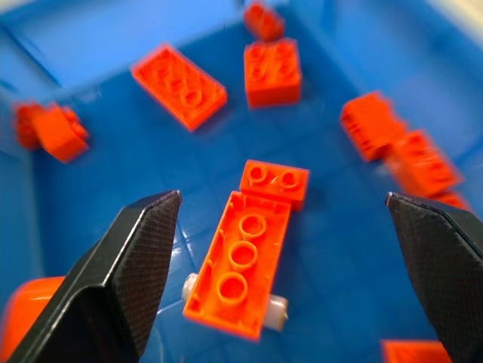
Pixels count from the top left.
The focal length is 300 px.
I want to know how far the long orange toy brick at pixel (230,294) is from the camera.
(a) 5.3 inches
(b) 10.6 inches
a

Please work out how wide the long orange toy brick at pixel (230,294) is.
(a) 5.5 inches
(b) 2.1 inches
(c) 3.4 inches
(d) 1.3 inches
d

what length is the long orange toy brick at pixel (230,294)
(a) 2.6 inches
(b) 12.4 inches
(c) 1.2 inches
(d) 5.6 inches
a

